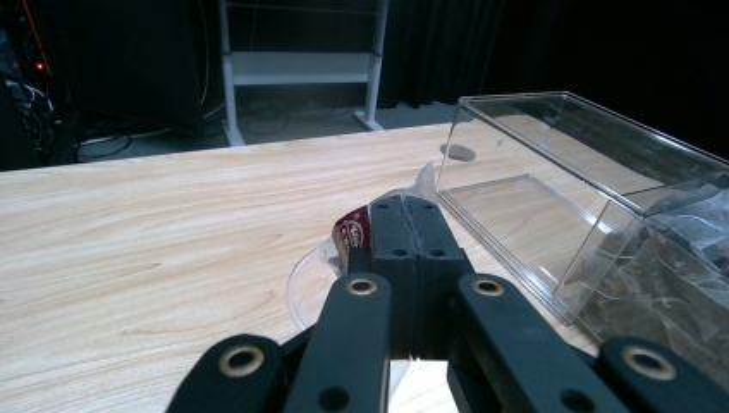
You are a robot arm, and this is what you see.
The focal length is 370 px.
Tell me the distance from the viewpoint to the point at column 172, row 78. Roughly 52.6 inches
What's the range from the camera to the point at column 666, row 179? Roughly 13.1 inches
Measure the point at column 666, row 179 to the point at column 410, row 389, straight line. Roughly 11.7 inches
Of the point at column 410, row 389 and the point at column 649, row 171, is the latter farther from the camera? Yes
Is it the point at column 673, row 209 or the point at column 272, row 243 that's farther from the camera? The point at column 272, row 243
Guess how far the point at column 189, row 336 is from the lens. Roughly 9.5 inches
